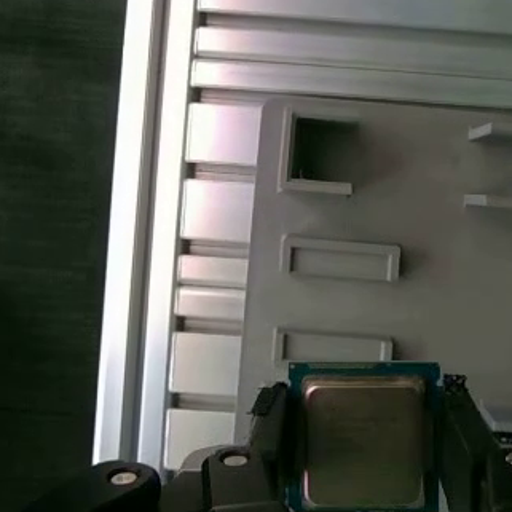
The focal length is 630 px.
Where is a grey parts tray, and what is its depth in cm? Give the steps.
Pixel: (378, 268)
Edges: (471, 386), (490, 112)
Apparent span = √((490 - 471)² + (386 - 112)²) = 275 px
Physical span ≈ 14.3 cm
Distance from the camera = focal length · physical span / apparent span = 630 · 14.3 / 275 = 32.8 cm
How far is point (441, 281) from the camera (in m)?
0.33
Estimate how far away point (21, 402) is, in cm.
116.3
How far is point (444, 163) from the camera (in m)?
0.33
